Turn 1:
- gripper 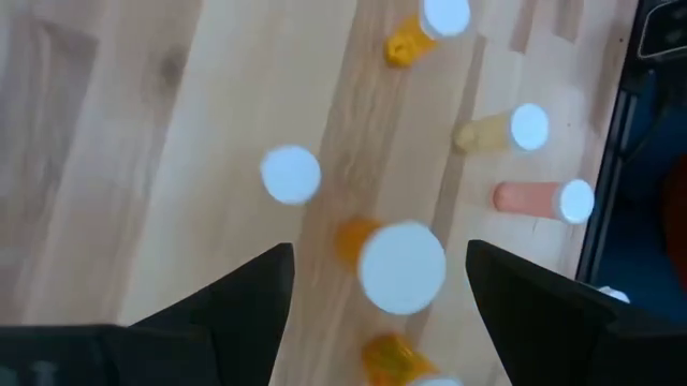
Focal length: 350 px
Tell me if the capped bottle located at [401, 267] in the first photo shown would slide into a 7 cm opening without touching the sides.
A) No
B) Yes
B)

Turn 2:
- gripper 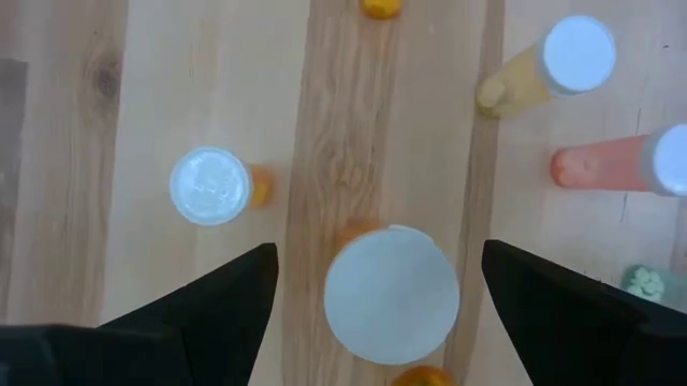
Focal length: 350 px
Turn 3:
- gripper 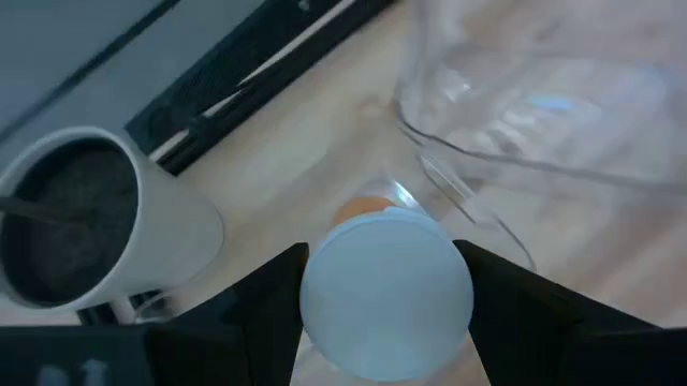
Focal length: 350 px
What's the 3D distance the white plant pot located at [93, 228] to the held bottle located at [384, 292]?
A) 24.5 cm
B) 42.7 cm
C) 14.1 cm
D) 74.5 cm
A)

